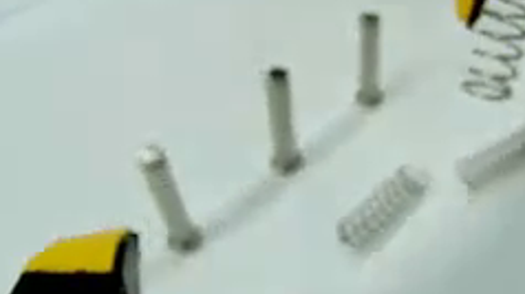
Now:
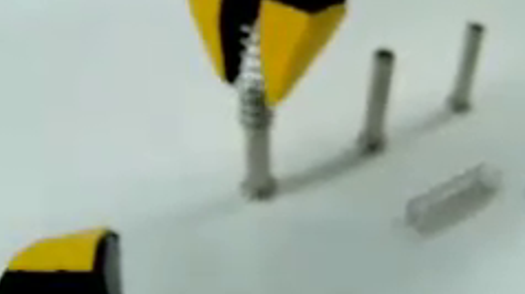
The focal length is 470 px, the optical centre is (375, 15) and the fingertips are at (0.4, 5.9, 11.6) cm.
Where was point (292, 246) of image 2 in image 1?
[231, 288]
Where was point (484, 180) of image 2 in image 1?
[410, 180]
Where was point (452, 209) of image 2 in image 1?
[385, 217]
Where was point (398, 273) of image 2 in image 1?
out of view
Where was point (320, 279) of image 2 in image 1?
out of view
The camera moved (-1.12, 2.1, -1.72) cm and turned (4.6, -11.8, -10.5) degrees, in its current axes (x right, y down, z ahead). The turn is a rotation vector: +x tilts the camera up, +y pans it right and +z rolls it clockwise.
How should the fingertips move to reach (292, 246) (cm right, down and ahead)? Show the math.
Same point in image 1: (231, 288)
Lens distortion: too large to triangulate
Depth ≈ 18.4 cm
Right of the camera ≈ -3.6 cm
Down from the camera ≈ 10.0 cm
From the fingertips = (right, down, depth) - fingertips = (-3.6, 10.0, 18.4) - (0.4, 5.9, 11.6) = (-4.0, 4.1, 6.8) cm
Would the fingertips close on that exact spot? no
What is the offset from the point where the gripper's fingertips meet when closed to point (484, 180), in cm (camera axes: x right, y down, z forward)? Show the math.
Same point in image 1: (410, 180)
Lens distortion: large, but it has little effect on this depth
Without the rotation = (410, 180) rotated by (-4.6, 11.8, 10.5) degrees = (476, 243)
Disparity in y = 243 - 180 = 63 px
Pixels from centre = 243 - 15 = 228 px
Depth = (focal length × move down - pixels from centre × move ahead) / disparity = (470 × 2.1 - 228 × (-1.72)) / 63 = (987 - (-392.16)) / 63 = 1379.16 / 63 = 21.9 cm
Right of the camera ≈ 5.4 cm
Down from the camera ≈ 8.2 cm
From the fingertips = (right, down, depth) - fingertips = (5.4, 8.2, 21.9) - (0.4, 5.9, 11.6) = (5.0, 2.3, 10.3) cm
Would the fingertips close on that exact spot? no
